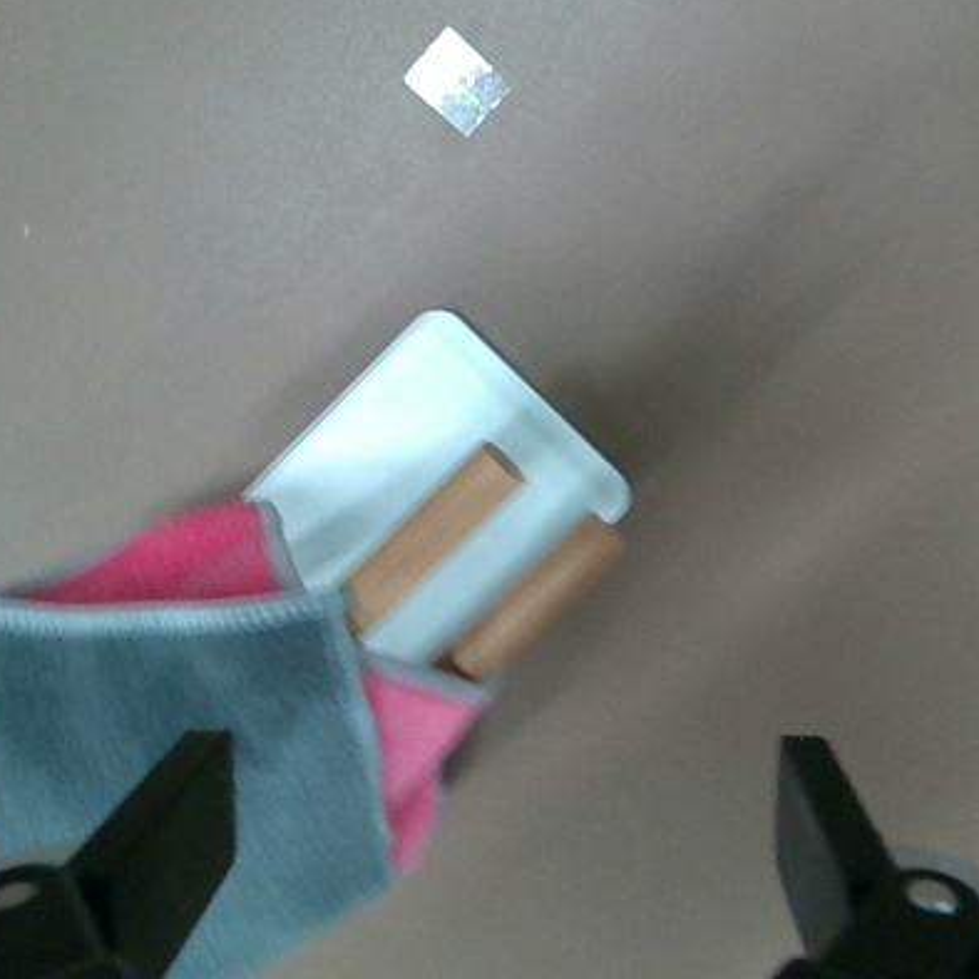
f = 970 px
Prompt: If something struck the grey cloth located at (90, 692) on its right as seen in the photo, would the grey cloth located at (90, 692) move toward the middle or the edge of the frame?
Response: The edge

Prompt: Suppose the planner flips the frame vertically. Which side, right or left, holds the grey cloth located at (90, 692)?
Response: Left

